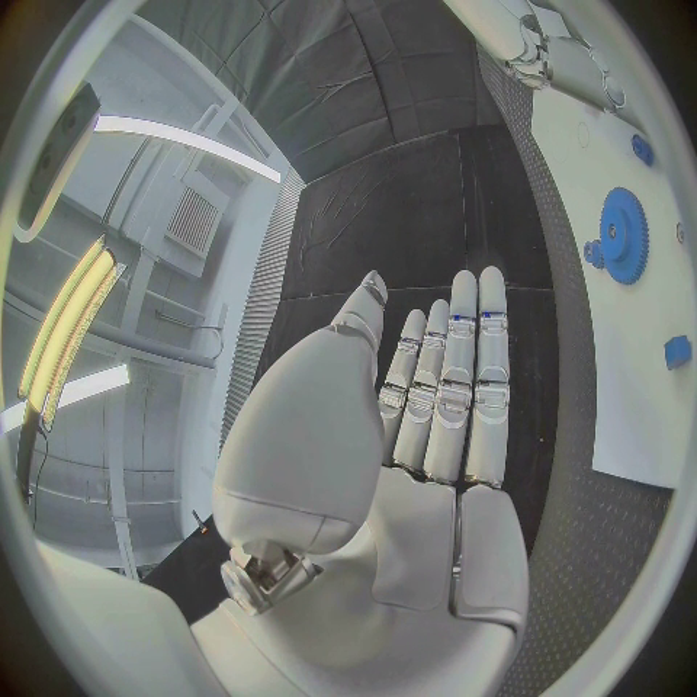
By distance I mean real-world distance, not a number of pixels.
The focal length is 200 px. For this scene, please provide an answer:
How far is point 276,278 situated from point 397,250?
33.08 inches

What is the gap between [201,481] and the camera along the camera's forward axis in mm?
1316

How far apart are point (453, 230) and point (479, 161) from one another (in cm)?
36.1

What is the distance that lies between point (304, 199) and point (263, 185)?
951 millimetres

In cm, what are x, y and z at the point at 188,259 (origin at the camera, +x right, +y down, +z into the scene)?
(-155.8, -70.0, 140.9)

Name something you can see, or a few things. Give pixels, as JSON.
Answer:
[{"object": "gear", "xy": [622, 234]}]

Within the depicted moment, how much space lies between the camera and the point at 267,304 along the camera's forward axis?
1231 millimetres

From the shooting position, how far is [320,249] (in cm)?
104.3

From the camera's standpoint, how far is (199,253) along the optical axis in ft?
4.879

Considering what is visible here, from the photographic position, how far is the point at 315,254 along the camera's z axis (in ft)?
3.452

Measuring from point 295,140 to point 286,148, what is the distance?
0.093m

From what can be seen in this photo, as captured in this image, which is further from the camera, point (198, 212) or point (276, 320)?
point (198, 212)

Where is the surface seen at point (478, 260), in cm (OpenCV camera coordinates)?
(45.8, -26.2, 59.6)

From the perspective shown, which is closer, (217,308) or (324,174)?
(324,174)

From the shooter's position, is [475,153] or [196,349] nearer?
[475,153]

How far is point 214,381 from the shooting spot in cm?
142.5

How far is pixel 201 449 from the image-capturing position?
1.371 meters

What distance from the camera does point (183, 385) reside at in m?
1.623
